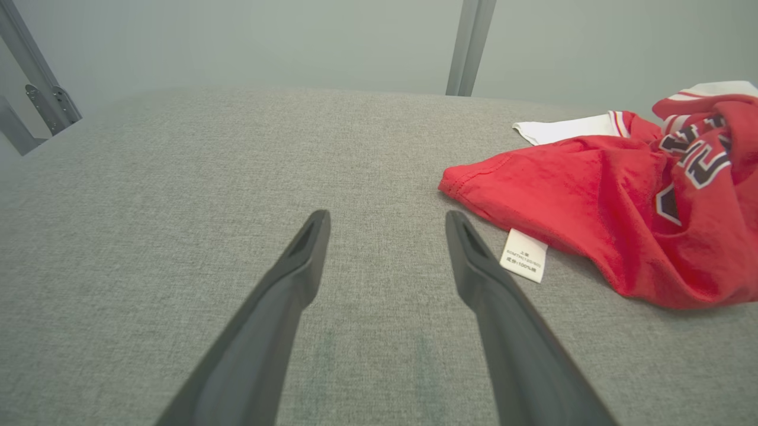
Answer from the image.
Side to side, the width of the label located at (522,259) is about 26mm.
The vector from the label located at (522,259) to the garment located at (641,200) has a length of 91mm.
